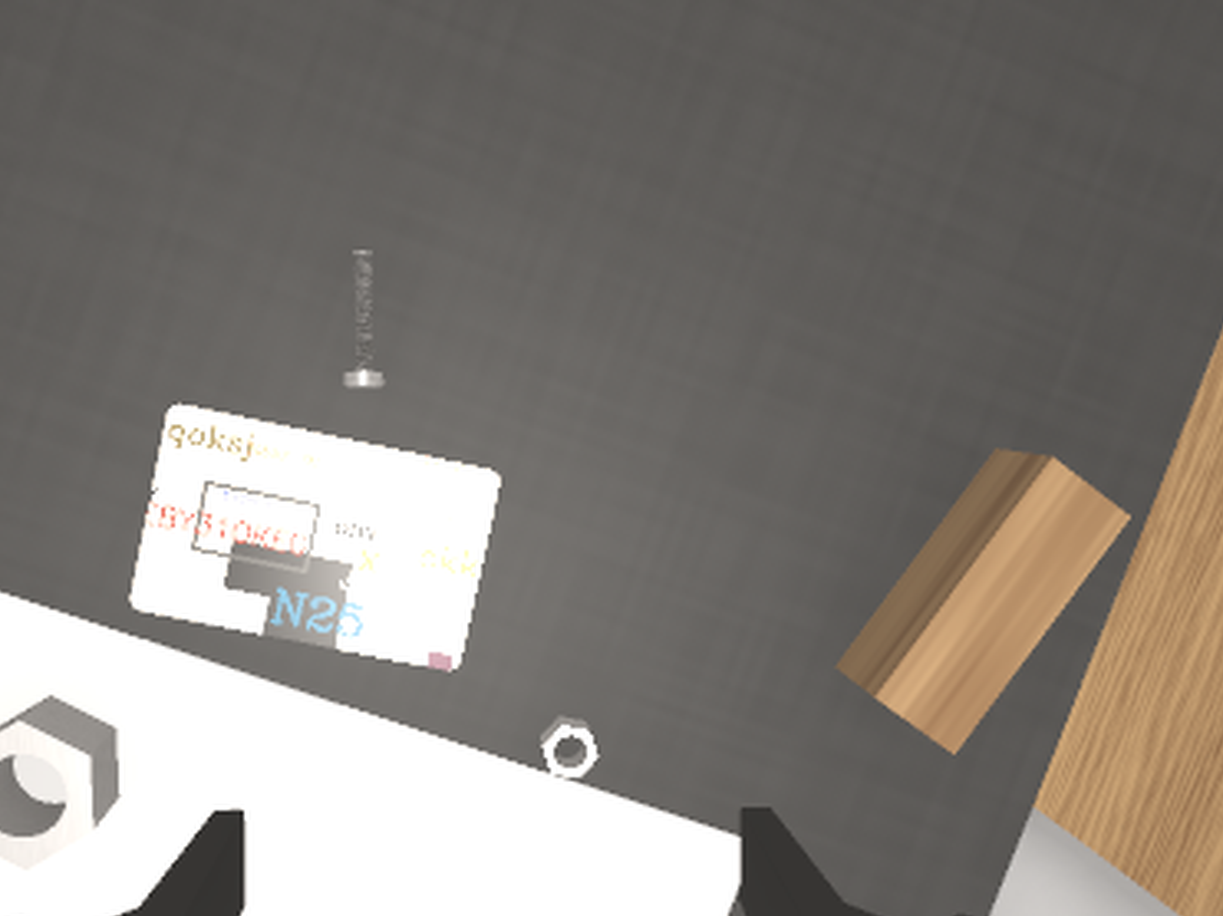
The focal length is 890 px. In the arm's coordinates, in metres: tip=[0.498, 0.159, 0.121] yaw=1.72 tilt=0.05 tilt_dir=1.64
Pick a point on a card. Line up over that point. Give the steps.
Card: at (314, 538)
Where the gripper would land: (480, 704)
Error right in the picture ≈ -0.043 m
Error up in the picture ≈ 0.045 m
Picture right, in the arm's axes = (cos(yaw), sin(yaw)) = (cos(1.72), sin(1.72)) = (-0.149, 0.989)
Picture up, in the arm's axes = (-sin(yaw), cos(yaw)) = (-0.989, -0.149)
Move = error right × picture right + error up × picture up = -0.043 × (-0.149, 0.989) + 0.045 × (-0.989, -0.149) = (-0.038, -0.049) m
New position = tip + move = (0.498, 0.159) + (-0.038, -0.049) = (0.460, 0.110) m
Distance to move = √((-0.038)² + (-0.049)²) = 0.062 m
Lined up to begin with (within 0.02 m)? 0.062 ≥ 0.02, so no
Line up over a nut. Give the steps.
Nut: at (578, 759)
Where the gripper would land: (480, 704)
Error right in the picture ≈ 0.026 m
Error up in the picture ≈ -0.015 m
Picture right, in the arm's axes = (cos(yaw), sin(yaw)) = (cos(1.72), sin(1.72)) = (-0.149, 0.989)
Picture up, in the arm's axes = (-sin(yaw), cos(yaw)) = (-0.989, -0.149)
Move = error right × picture right + error up × picture up = 0.026 × (-0.149, 0.989) + (-0.015) × (-0.989, -0.149) = (0.011, 0.028) m
New position = tip + move = (0.498, 0.159) + (0.011, 0.028) = (0.509, 0.187) m
Distance to move = √(0.011² + 0.028²) = 0.030 m
Lined up to begin with (within 0.02 m)? 0.030 ≥ 0.02, so no
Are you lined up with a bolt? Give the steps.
Bolt: at (364, 327)
Where the gripper would land: (480, 704)
Error right in the picture ≈ -0.029 m
Error up in the picture ≈ 0.098 m
Picture right, in the arm's axes = (cos(yaw), sin(yaw)) = (cos(1.72), sin(1.72)) = (-0.149, 0.989)
Picture up, in the arm's axes = (-sin(yaw), cos(yaw)) = (-0.989, -0.149)
Move = error right × picture right + error up × picture up = -0.029 × (-0.149, 0.989) + 0.098 × (-0.989, -0.149) = (-0.093, -0.043) m
New position = tip + move = (0.498, 0.159) + (-0.093, -0.043) = (0.405, 0.116) m
Distance to move = √((-0.093)² + (-0.043)²) = 0.102 m
Lined up (within 0.02 m)? 0.102 ≥ 0.02, so no
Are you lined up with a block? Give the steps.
Block: at (984, 594)
Where the gripper would land: (480, 704)
Error right in the picture ≈ 0.122 m
Error up in the picture ≈ 0.033 m
Picture right, in the arm's axes = (cos(yaw), sin(yaw)) = (cos(1.72), sin(1.72)) = (-0.149, 0.989)
Picture up, in the arm's axes = (-sin(yaw), cos(yaw)) = (-0.989, -0.149)
Move = error right × picture right + error up × picture up = 0.122 × (-0.149, 0.989) + 0.033 × (-0.989, -0.149) = (-0.051, 0.116) m
New position = tip + move = (0.498, 0.159) + (-0.051, 0.116) = (0.447, 0.275) m
Distance to move = √((-0.051)² + 0.116²) = 0.127 m
Lined up (within 0.02 m)? 0.127 ≥ 0.02, so no
